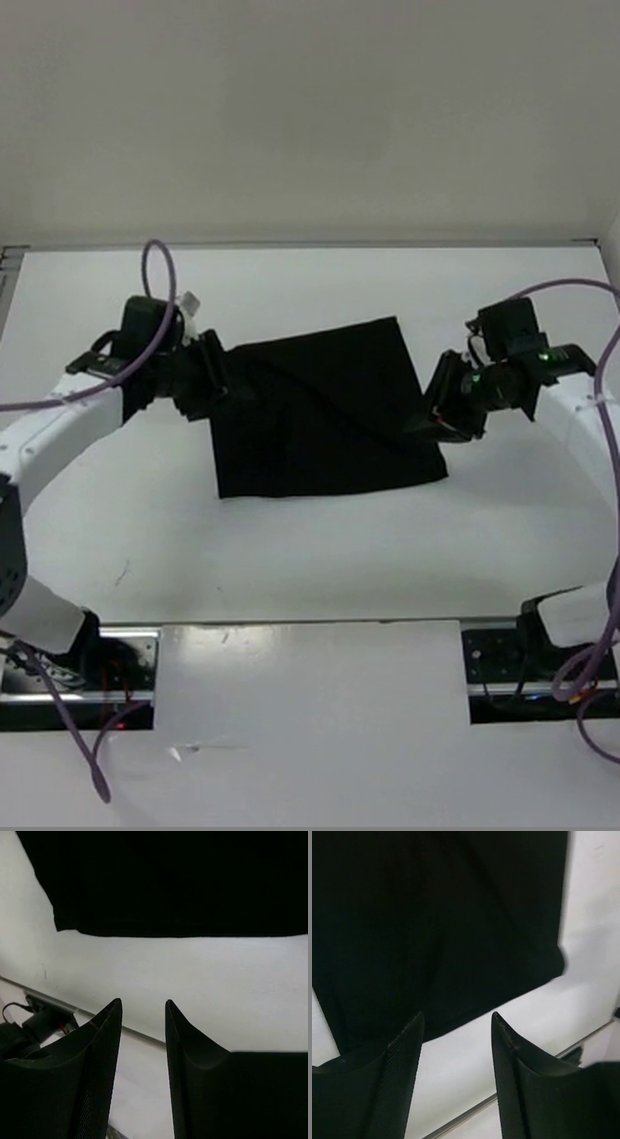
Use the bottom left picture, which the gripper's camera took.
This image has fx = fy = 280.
How far forward, along the gripper's axis, is the clothing at pixel x=196, y=867 from the tips of the jaws? (in m)
0.124 m
Horizontal alignment with the clothing at pixel x=196, y=867 requires moving which way, left or right?
right
